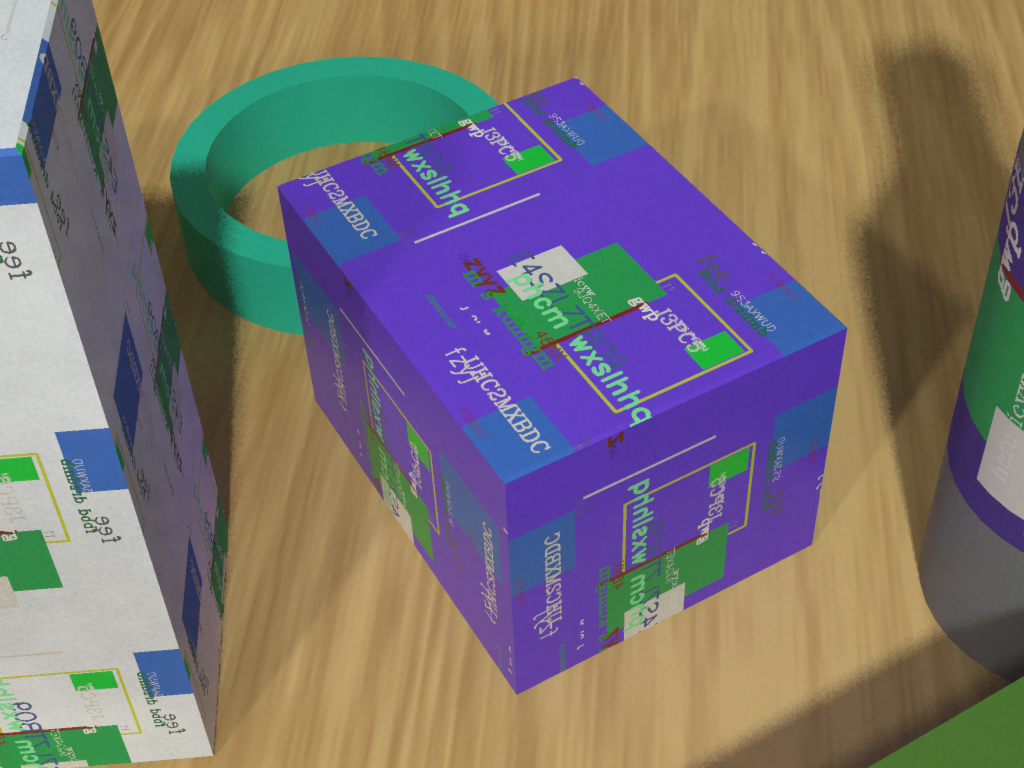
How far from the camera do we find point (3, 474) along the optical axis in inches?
10.25

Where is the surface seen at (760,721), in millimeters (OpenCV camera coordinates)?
(52, 71, 328)

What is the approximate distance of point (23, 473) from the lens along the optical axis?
0.855 ft

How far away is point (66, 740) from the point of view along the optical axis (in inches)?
12.50

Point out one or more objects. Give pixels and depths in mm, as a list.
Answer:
- box [562,372]: 303 mm

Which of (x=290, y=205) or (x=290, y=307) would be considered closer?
(x=290, y=205)

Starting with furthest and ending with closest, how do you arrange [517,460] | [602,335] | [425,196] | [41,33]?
1. [425,196]
2. [602,335]
3. [517,460]
4. [41,33]

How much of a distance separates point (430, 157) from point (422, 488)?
7.5 centimetres

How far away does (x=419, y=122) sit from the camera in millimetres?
463

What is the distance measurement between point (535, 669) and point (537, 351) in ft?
0.232

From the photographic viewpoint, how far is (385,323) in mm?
315

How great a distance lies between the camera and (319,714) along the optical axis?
0.333 m

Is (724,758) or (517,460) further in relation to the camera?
(724,758)

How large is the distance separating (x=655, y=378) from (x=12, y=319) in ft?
0.401

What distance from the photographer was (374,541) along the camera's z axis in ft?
1.199

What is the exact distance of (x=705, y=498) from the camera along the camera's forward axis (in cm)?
32.3

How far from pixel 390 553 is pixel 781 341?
10.9 centimetres

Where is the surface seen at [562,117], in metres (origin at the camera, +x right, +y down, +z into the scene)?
(0.012, -0.062, 0.362)
